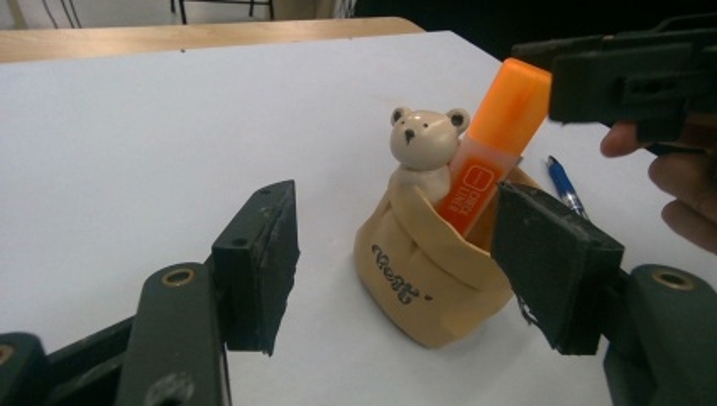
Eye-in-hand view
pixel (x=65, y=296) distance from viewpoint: 16.4 centimetres
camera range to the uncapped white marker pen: not visible
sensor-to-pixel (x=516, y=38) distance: 106.0 centimetres
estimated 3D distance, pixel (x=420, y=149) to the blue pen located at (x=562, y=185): 22.6 centimetres
